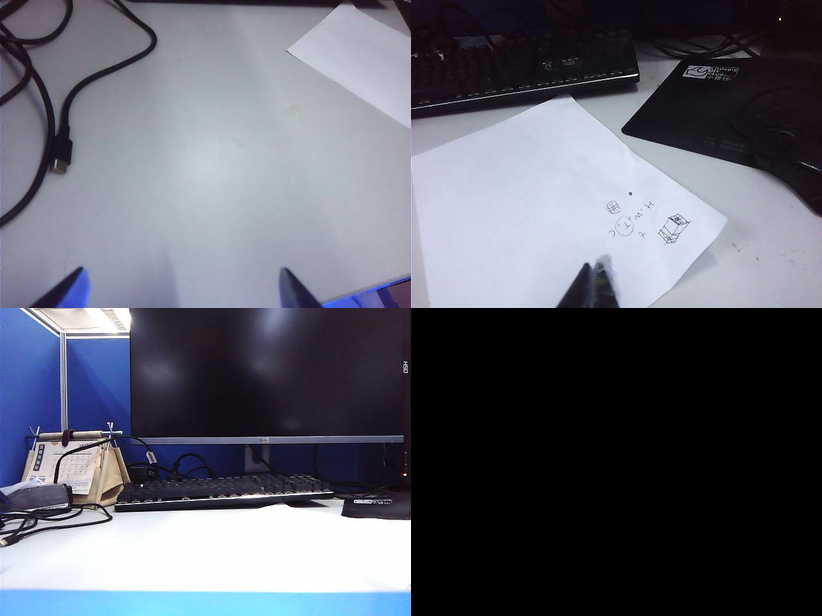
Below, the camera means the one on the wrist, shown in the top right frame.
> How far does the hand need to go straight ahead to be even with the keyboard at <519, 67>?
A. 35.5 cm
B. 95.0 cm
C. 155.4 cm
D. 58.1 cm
A
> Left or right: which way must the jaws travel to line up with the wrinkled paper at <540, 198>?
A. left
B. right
A
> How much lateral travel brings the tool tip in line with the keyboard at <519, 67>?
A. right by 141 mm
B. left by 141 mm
B
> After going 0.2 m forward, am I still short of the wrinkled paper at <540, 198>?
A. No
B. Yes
A
